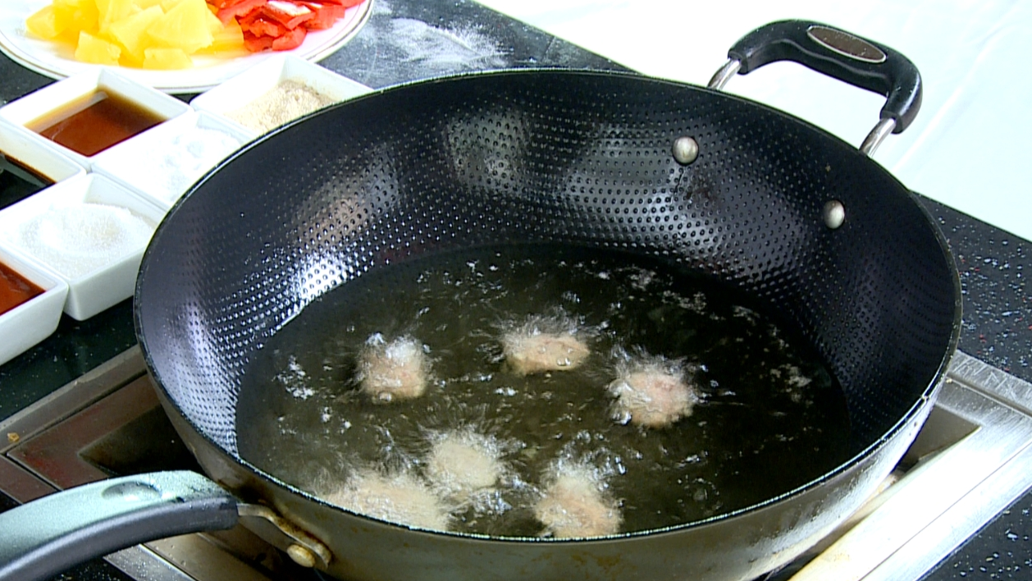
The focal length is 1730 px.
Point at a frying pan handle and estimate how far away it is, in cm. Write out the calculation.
Position in the image: (837, 66)
Edge pixels: (738, 40), (920, 94)
Apparent size = sqrt((920 - 738)^2 + (94 - 40)^2) = 190 px
Actual size ≈ 8.6 cm
Depth = focal length * actual size / apparent size = 1730 * 8.6 / 190 = 78.3 cm
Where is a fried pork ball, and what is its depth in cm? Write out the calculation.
Position in the image: (391, 500)
Edge pixels: (322, 496), (448, 511)
Apparent size = sqrt((448 - 322)^2 + (511 - 496)^2) = 127 px
Actual size ≈ 5.0 cm
Depth = focal length * actual size / apparent size = 1730 * 5.0 / 127 = 68.1 cm
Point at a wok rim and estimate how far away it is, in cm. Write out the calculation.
Position in the image: (610, 537)
Edge pixels: (134, 308), (957, 331)
Apparent size = sqrt((957 - 134)^2 + (331 - 308)^2) = 823 px
Actual size ≈ 28.9 cm
Depth = focal length * actual size / apparent size = 1730 * 28.9 / 823 = 60.7 cm
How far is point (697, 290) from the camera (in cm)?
80.1
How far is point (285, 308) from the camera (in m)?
0.795
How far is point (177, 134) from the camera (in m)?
0.884
